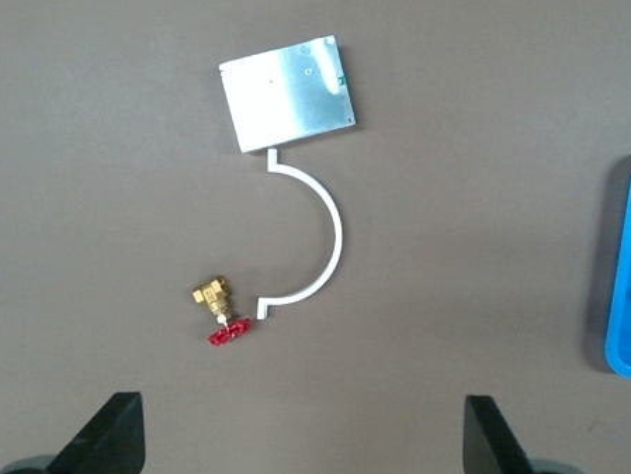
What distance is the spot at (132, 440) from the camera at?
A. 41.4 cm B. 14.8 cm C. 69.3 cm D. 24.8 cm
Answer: B. 14.8 cm
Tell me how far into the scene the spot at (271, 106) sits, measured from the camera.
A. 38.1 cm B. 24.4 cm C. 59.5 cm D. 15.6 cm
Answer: C. 59.5 cm
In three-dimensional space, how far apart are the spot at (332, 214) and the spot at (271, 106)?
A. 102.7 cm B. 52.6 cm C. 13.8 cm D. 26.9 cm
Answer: C. 13.8 cm
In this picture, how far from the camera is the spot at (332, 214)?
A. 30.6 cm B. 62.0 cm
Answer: B. 62.0 cm
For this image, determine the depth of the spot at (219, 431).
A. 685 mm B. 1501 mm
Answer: A. 685 mm
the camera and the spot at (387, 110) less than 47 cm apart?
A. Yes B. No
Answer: B. No
